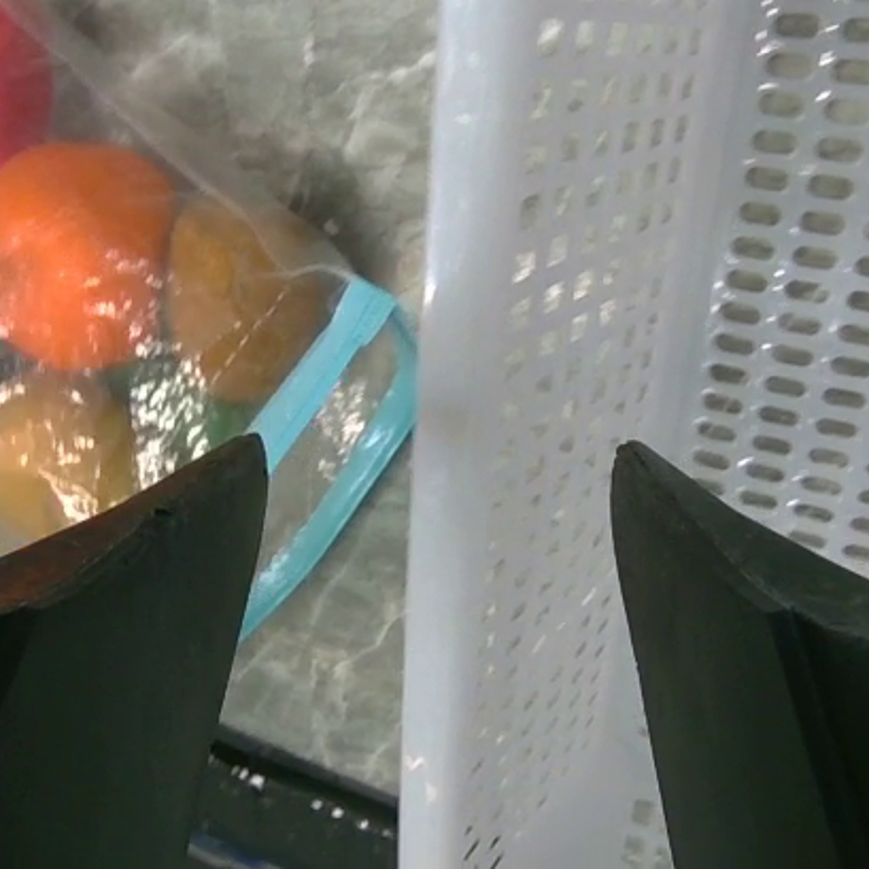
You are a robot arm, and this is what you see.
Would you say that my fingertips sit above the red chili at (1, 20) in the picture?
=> no
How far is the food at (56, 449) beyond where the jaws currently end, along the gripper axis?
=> ~7.0 cm
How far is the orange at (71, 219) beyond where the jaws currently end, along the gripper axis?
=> ~10.8 cm
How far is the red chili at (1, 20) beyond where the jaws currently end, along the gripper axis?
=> ~16.8 cm
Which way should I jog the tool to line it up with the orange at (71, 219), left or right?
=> left
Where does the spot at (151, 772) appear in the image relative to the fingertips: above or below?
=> below
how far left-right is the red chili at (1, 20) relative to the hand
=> left: 14.4 cm
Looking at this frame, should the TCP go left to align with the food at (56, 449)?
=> yes
